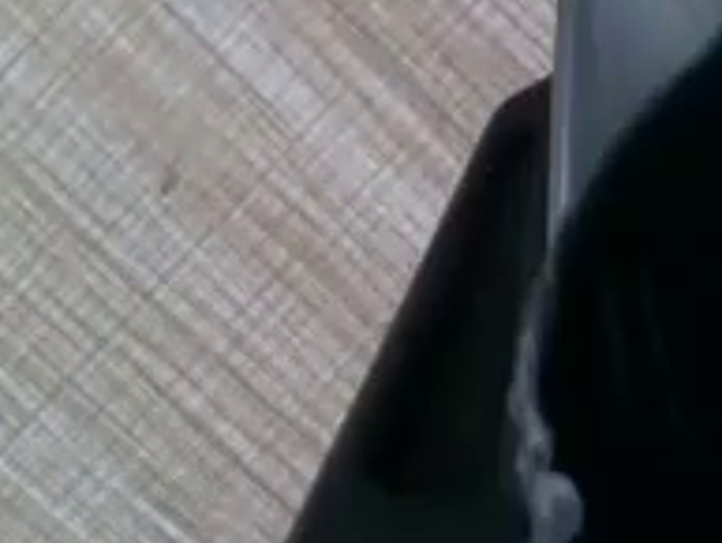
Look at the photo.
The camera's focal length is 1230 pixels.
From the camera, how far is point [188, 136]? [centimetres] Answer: 17.9 cm.
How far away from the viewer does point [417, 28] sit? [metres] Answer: 0.172 m.
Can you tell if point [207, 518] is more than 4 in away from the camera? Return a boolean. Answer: True
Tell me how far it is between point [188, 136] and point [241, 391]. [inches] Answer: 1.5 in.
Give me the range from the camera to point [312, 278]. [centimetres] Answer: 18.1 cm.
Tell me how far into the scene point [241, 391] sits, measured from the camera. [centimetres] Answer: 18.6 cm.
